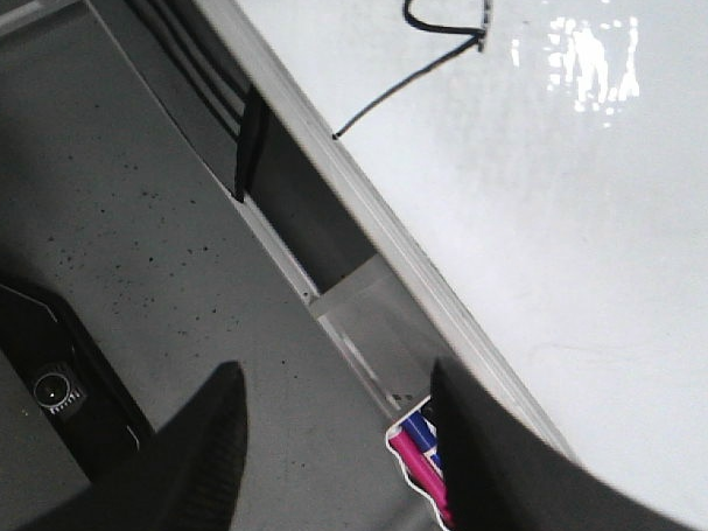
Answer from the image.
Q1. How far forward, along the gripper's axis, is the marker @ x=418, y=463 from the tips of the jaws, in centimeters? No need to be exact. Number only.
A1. 25

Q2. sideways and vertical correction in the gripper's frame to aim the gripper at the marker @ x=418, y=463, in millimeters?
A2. 61 to the right / 235 down

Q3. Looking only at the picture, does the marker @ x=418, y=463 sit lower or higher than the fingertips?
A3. lower

